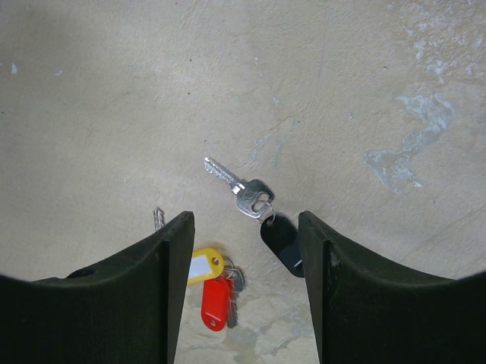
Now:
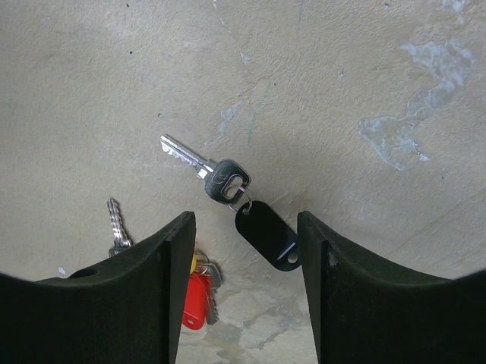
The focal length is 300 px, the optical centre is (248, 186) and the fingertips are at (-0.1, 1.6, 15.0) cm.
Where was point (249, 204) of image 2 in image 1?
[273, 217]
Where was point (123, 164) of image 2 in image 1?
[171, 180]
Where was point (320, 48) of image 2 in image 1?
[335, 96]
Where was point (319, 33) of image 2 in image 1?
[334, 85]
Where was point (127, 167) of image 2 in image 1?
[174, 182]
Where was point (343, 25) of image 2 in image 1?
[352, 80]
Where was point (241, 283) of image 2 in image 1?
[260, 289]
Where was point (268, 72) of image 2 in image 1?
[293, 112]
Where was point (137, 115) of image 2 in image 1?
[188, 141]
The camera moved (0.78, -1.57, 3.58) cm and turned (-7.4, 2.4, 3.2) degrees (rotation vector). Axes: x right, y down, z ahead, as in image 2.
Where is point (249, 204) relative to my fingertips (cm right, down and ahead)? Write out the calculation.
Match in image 1: (273, 217)
Lens distortion: small
With the camera's turn undone = (273, 217) rotated by (7.4, -2.4, -3.2) degrees = (261, 177)
Disparity in y = 177 - 204 = -27 px
Pixels from centre = 177 - 186 = -9 px
Depth = (focal length × move down - pixels from centre × move ahead) / disparity = (300 × (-1.57) - (-9) × 3.58) / (-27) = (-471 - (-32.22)) / (-27) = -438.78 / (-27) = 16.3 cm
Right of the camera = (x - centre x) × depth / focal length = (249 - 248) × 16.3 / 300 = 0.1 cm
Down from the camera = (y - centre y) × depth / focal length = (204 - 186) × 16.3 / 300 = 1.0 cm
Offset = (right, down, depth) - fingertips = (0.1, 1.0, 16.3) - (-0.1, 1.6, 15.0) = (0.2, -0.6, 1.3) cm
Between the fingers? maybe
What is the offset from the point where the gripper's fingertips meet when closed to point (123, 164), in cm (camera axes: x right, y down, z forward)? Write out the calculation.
Match in image 1: (171, 180)
Lens distortion: small
With the camera's turn undone = (171, 180) rotated by (7.4, -2.4, -3.2) degrees = (155, 145)
Disparity in x = 155 - 123 = 32 px
Pixels from centre = 155 - 248 = -93 px
Depth = (focal length × move right - pixels from centre × move ahead) / disparity = (300 × 0.78 - (-93) × 3.58) / 32 = (234 - (-332.94)) / 32 = 566.94 / 32 = 17.7 cm
Right of the camera = (x - centre x) × depth / focal length = (123 - 248) × 17.7 / 300 = -7.4 cm
Down from the camera = (y - centre y) × depth / focal length = (164 - 186) × 17.7 / 300 = -1.3 cm
Offset = (right, down, depth) - fingertips = (-7.4, -1.3, 17.7) - (-0.1, 1.6, 15.0) = (-7.3, -2.9, 2.7) cm
Between the fingers? no
